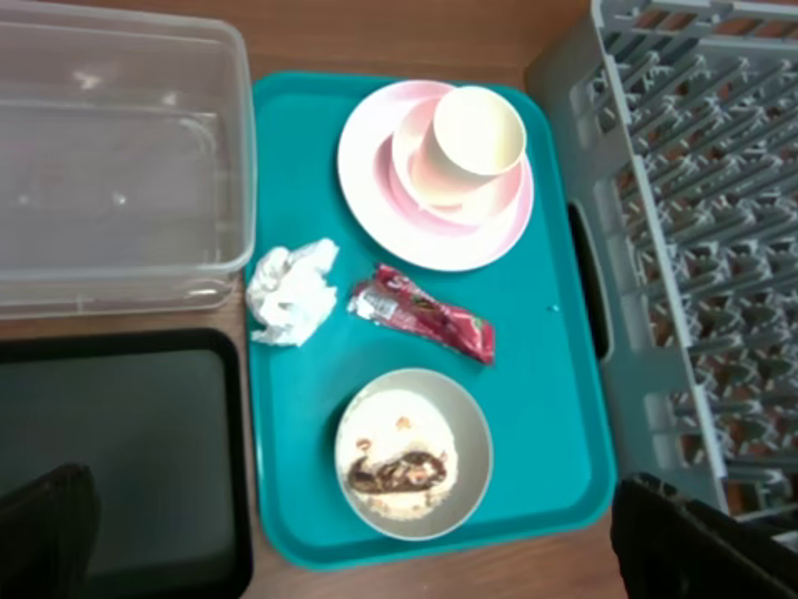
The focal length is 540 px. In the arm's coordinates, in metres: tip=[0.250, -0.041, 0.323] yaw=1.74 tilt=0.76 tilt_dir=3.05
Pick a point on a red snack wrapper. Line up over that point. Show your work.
Red snack wrapper: pixel (391, 301)
Where the gripper would land: (247, 461)
Offset right in the picture ≈ 0.109 m
Offset up in the picture ≈ 0.128 m
Picture right, in the arm's axes = (cos(yaw), sin(yaw)) = (cos(1.74), sin(1.74)) = (-0.168, 0.986)
Picture up, in the arm's axes = (-sin(yaw), cos(yaw)) = (-0.986, -0.168)
Move = offset right × picture right + offset up × picture up = 0.109 × (-0.168, 0.986) + 0.128 × (-0.986, -0.168) = (-0.145, 0.086) m
New position = tip + move = (0.250, -0.041) + (-0.145, 0.086) = (0.105, 0.045) m
Length of the move = √((-0.145)² + 0.086²) = 0.169 m
Lined up before moving (within 0.02 m)? 0.169 ≥ 0.02, so no
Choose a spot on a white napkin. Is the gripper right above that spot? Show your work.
White napkin: pixel (291, 298)
Where the gripper would land: (247, 461)
Offset right in the picture ≈ 0.020 m
Offset up in the picture ≈ 0.111 m
Picture right, in the arm's axes = (cos(yaw), sin(yaw)) = (cos(1.74), sin(1.74)) = (-0.168, 0.986)
Picture up, in the arm's axes = (-sin(yaw), cos(yaw)) = (-0.986, -0.168)
Move = offset right × picture right + offset up × picture up = 0.020 × (-0.168, 0.986) + 0.111 × (-0.986, -0.168) = (-0.113, 0.001) m
New position = tip + move = (0.250, -0.041) + (-0.113, 0.001) = (0.137, -0.040) m
Length of the move = √((-0.113)² + 0.001²) = 0.113 m
Lined up (within 0.02 m)? 0.113 ≥ 0.02, so no
